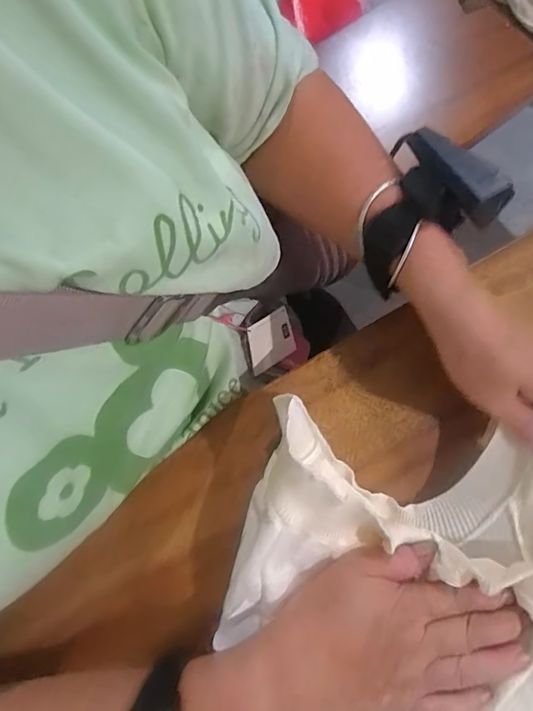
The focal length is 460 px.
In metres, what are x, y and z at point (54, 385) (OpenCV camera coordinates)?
(-0.091, 0.010, 0.240)

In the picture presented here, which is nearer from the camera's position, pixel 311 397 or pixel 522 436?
pixel 522 436

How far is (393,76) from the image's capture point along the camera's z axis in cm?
76.0

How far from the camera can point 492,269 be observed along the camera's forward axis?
0.32 meters

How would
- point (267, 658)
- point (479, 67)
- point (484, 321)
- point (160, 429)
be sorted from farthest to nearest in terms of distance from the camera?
point (479, 67) → point (160, 429) → point (267, 658) → point (484, 321)

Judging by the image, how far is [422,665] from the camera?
0.881 ft

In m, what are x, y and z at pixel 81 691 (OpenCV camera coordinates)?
(-0.088, 0.172, 0.291)

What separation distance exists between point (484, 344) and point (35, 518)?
0.24 metres

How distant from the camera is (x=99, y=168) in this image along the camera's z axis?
0.18 metres

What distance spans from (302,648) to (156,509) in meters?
0.12

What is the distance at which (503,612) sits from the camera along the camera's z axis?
0.917 feet

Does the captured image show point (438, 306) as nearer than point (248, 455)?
Yes

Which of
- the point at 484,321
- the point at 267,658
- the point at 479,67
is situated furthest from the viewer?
the point at 479,67

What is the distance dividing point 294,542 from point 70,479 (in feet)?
0.41

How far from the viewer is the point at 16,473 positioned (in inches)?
9.45

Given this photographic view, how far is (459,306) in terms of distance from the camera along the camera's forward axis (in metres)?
0.24

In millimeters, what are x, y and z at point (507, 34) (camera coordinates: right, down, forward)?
(406, -537, 635)

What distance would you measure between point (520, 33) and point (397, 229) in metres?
0.67

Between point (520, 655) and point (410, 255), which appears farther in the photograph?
point (520, 655)

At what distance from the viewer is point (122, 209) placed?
18.7cm

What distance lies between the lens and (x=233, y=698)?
25.6cm

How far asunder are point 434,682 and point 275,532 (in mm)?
124

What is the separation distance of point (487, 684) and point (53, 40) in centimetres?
37.7
